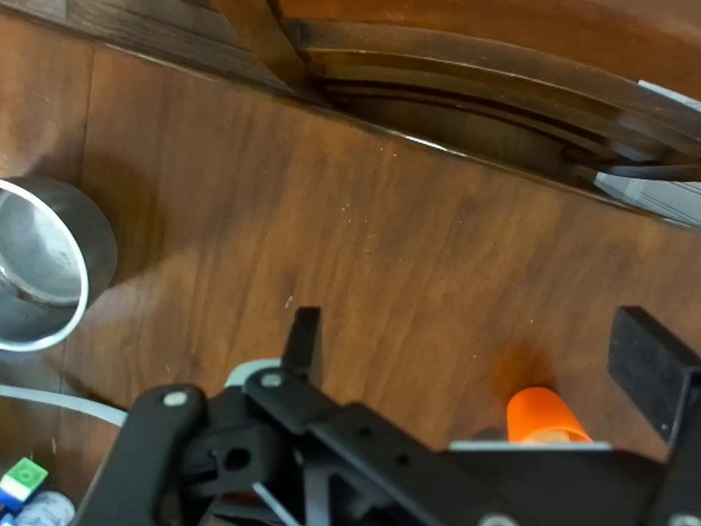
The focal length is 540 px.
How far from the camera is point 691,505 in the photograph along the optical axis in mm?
71

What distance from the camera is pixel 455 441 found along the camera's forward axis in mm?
597

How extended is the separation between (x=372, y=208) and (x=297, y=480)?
42.3cm

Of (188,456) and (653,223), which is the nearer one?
(188,456)

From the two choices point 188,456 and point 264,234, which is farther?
point 264,234

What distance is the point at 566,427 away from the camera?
48.6cm

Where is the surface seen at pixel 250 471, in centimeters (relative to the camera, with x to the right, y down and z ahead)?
(-2.1, 4.5, 11.6)

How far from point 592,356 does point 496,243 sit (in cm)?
16.4

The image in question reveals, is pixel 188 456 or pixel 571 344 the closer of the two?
pixel 188 456

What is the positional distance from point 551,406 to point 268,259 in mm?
319

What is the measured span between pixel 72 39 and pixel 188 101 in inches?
4.38

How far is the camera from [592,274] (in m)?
0.521

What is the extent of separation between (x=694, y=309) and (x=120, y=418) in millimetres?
617

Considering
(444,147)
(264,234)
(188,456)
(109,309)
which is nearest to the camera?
(188,456)

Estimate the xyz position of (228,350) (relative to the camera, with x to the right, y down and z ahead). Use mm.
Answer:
(-130, 93, 576)

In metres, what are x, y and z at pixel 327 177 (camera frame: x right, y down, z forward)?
(-0.022, -0.081, 0.509)

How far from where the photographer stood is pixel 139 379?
59.2 centimetres

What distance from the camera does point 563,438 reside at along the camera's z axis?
488 millimetres

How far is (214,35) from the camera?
50.02 inches

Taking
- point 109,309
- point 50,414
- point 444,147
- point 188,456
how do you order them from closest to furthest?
point 188,456
point 444,147
point 109,309
point 50,414

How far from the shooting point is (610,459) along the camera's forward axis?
0.303 feet

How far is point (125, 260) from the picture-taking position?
1.804 ft

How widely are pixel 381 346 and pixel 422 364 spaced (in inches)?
1.91
